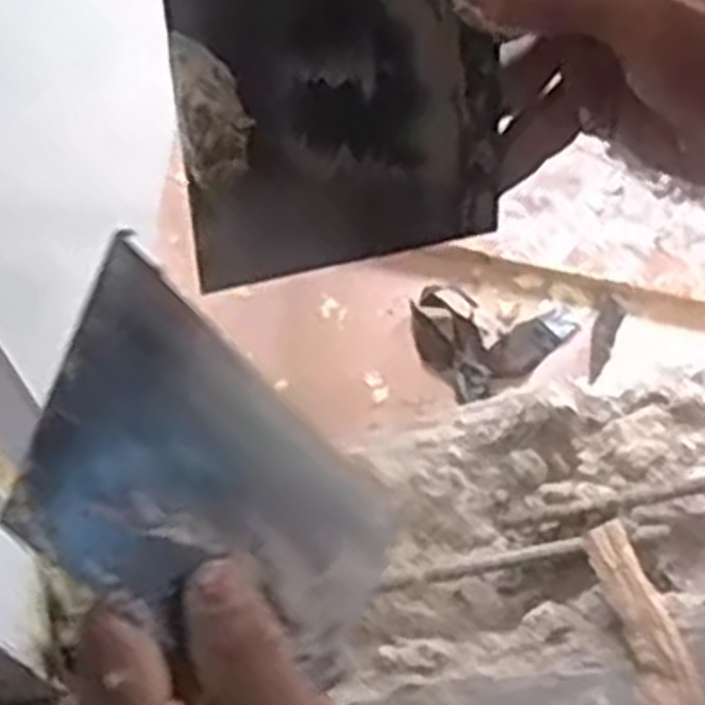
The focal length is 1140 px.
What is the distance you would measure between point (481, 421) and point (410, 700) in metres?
0.17

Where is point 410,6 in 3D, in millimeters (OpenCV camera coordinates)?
(18, -103, 348)

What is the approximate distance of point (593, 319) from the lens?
1004mm

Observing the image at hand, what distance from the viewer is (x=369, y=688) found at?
603 mm

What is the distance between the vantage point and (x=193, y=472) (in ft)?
1.15

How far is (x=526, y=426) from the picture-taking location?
2.201ft

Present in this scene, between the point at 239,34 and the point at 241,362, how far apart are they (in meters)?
0.10

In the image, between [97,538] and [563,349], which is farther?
[563,349]

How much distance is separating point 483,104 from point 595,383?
2.176 feet

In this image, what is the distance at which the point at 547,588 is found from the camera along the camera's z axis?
0.64 m

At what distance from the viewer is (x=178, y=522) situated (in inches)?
13.36

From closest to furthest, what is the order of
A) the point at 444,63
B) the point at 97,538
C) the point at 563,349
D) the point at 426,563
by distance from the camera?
the point at 97,538, the point at 444,63, the point at 426,563, the point at 563,349

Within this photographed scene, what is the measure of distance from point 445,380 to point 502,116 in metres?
0.63

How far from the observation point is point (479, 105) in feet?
1.19

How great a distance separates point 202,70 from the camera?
0.34 m

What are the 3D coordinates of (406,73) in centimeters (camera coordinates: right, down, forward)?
(1.7, -8.6, 35.8)

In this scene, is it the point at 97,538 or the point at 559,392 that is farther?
the point at 559,392

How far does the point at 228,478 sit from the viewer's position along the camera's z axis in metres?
0.36

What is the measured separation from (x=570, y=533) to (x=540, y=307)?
1.348ft

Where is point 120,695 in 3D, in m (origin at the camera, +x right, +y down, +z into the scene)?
(-0.062, 0.092, 0.304)

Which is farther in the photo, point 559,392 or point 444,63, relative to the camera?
point 559,392

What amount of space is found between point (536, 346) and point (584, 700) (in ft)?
1.48

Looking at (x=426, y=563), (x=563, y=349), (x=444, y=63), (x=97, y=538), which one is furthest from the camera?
(x=563, y=349)
